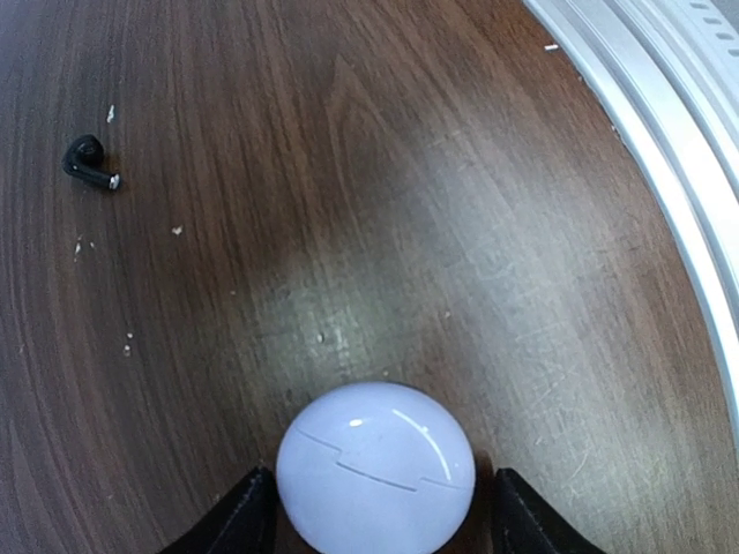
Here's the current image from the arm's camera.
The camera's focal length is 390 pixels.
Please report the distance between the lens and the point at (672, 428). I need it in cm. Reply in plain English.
Seen from the camera, the point at (672, 428) lies at a depth of 9.4 cm.

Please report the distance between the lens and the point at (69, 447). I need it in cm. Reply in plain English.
Seen from the camera, the point at (69, 447) lies at a depth of 10.6 cm.

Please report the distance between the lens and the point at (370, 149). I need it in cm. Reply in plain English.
Seen from the camera, the point at (370, 149) lies at a depth of 11.6 cm.

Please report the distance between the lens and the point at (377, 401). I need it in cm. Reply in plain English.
Seen from the camera, the point at (377, 401) lies at a depth of 8.5 cm.

